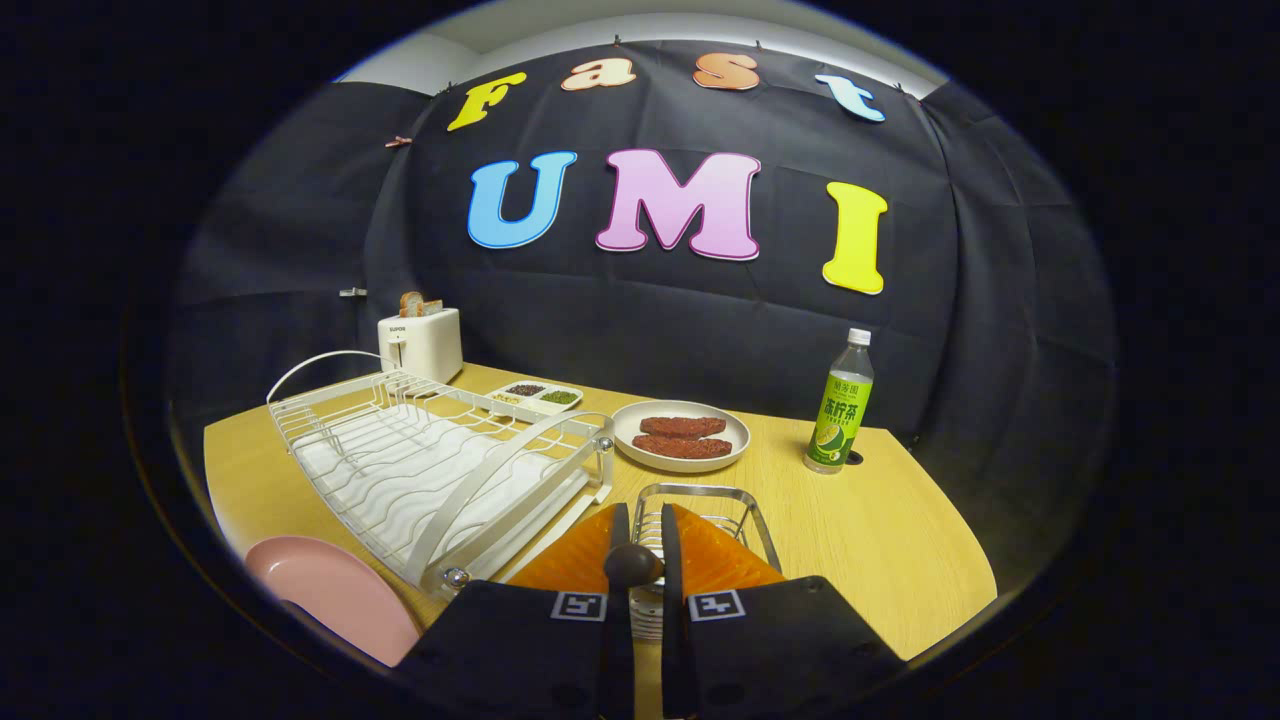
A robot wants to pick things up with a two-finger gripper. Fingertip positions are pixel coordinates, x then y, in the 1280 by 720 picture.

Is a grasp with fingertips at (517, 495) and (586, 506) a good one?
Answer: Yes

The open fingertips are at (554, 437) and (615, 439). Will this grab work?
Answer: No

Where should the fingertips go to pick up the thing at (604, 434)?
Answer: [[550, 467], [616, 469]]

